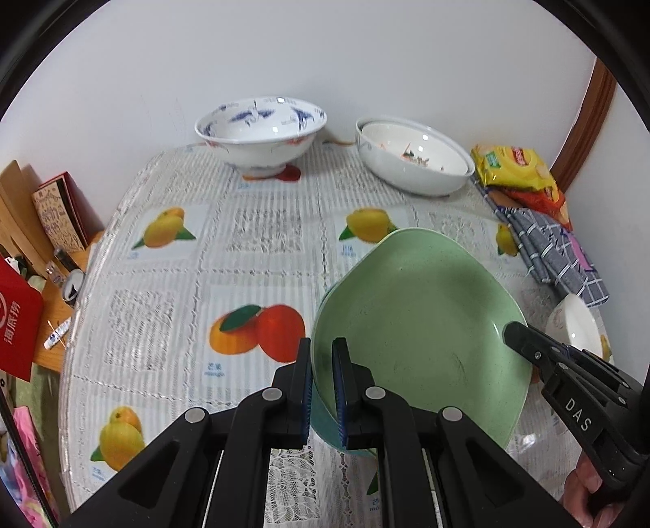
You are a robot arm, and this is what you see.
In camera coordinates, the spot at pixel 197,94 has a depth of 29.9 centimeters.
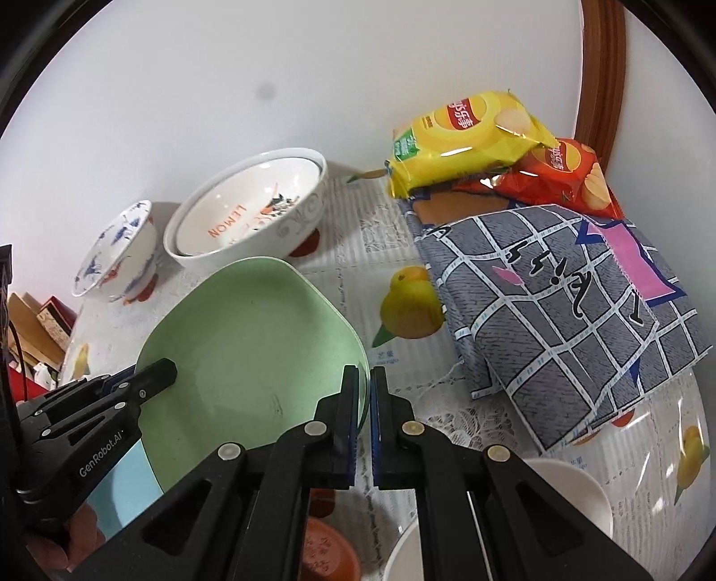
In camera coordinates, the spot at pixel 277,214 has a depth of 30.6 centimeters.
